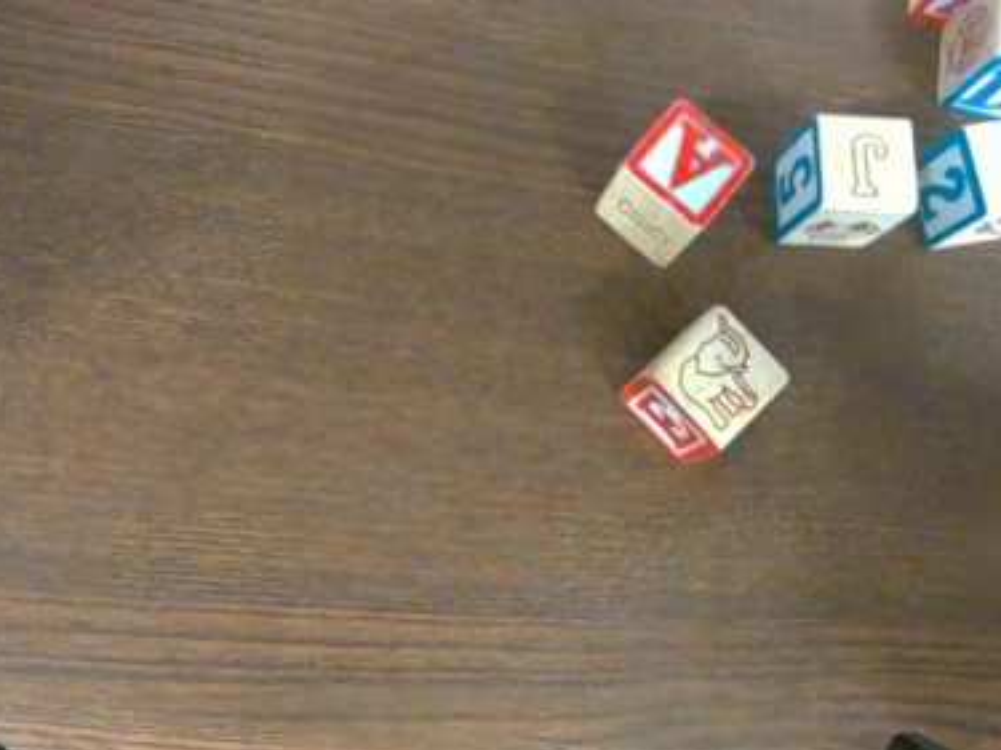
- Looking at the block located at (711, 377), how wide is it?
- 4.0 cm
